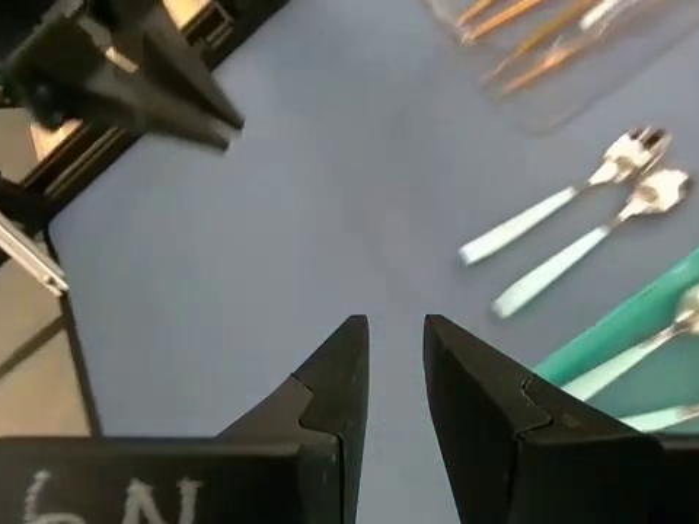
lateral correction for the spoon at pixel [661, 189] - Right
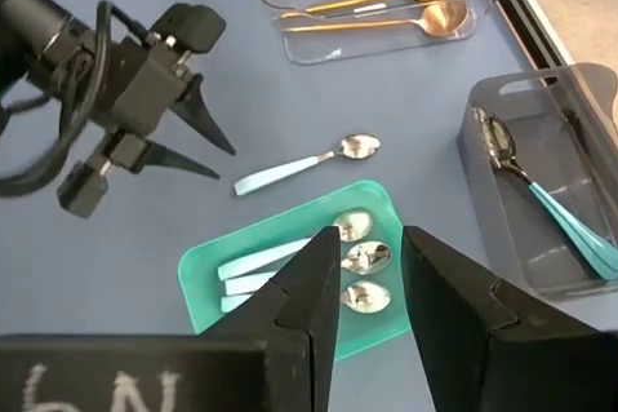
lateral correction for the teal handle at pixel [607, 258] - Right
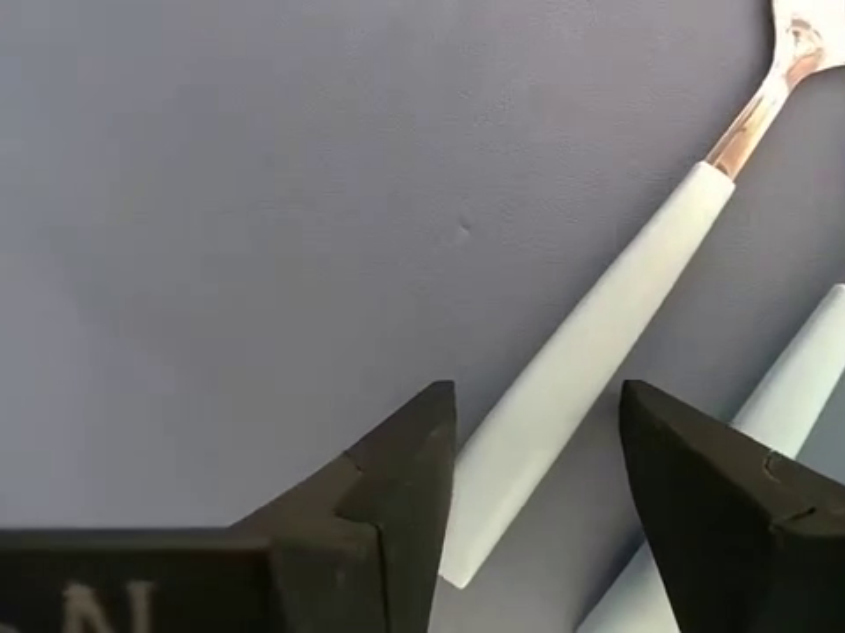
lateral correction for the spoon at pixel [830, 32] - Right
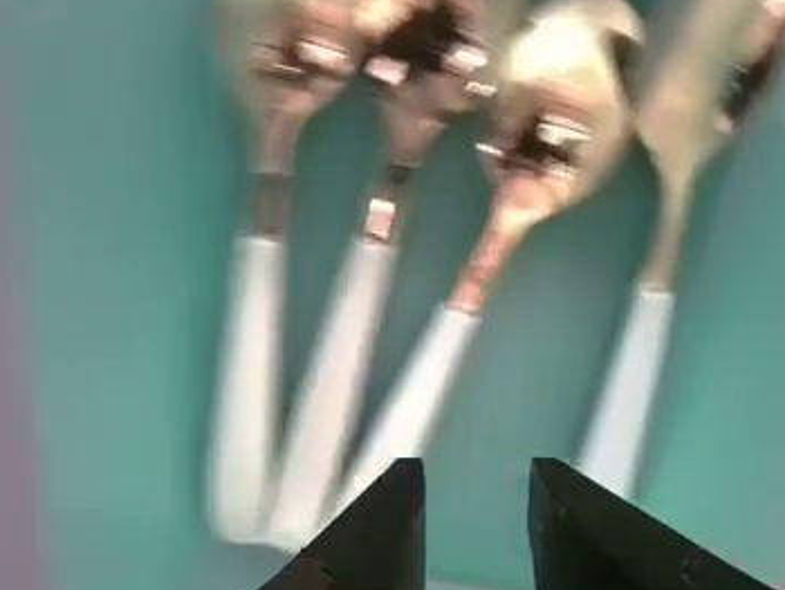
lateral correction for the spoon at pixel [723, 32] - Right
